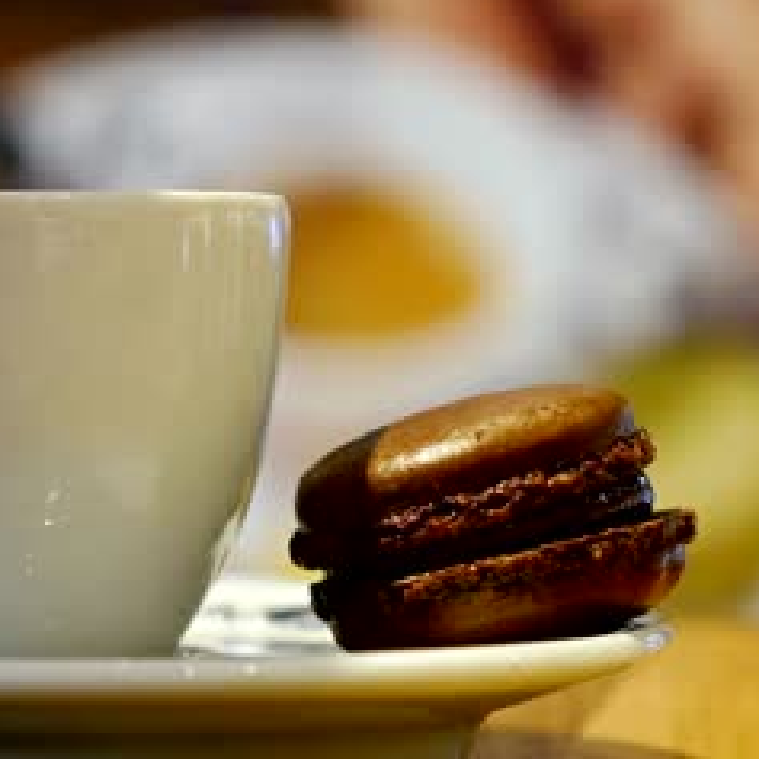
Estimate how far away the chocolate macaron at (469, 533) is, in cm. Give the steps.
Endpoints: (290, 558), (696, 517)
Real span ≈ 4.4 cm
Apparent span = √((696 − 290)² + (558 − 517)²) = 408 px
Focal length ≈ 3310 px
Distance = focal length × real span / apparent span = 3310 × 4.4 / 408 = 35.7 cm
